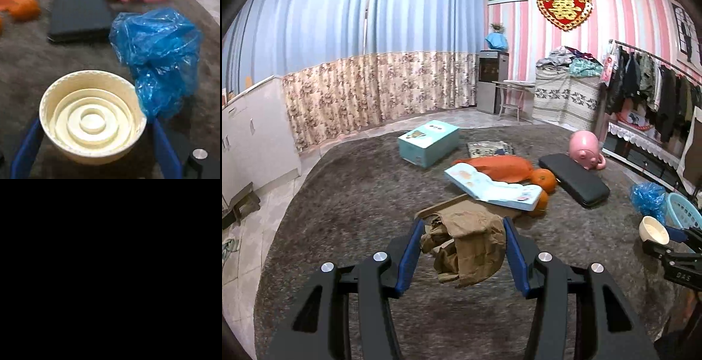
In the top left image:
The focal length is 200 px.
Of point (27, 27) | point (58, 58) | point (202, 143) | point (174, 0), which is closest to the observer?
point (202, 143)

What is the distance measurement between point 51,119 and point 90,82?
3.5cm

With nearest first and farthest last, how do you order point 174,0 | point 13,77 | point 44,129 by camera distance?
point 44,129 < point 13,77 < point 174,0

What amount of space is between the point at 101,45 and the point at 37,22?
9.8cm

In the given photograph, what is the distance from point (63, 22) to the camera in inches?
8.83

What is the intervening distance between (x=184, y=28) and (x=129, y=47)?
37 mm

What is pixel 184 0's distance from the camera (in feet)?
0.988

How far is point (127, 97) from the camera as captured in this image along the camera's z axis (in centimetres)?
12.5

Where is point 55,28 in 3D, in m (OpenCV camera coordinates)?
(-0.062, -0.069, 0.217)

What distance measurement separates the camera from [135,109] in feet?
0.391

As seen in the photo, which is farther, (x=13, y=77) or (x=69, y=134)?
(x=13, y=77)

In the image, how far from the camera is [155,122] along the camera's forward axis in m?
0.111

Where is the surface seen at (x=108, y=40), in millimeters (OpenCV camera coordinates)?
(-2, -56, 229)

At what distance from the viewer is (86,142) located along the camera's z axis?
10.8 cm

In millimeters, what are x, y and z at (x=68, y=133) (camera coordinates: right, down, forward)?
(-23, 25, 112)

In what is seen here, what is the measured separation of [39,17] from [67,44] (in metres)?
0.076

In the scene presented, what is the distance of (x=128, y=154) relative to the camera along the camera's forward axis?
5.65 inches

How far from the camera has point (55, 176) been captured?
5.07 inches

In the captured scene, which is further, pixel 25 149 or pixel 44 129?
pixel 44 129

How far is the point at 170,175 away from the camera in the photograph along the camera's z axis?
80 millimetres

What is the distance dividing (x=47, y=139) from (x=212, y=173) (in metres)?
0.116

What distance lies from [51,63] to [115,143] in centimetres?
12.1

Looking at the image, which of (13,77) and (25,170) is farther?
(13,77)
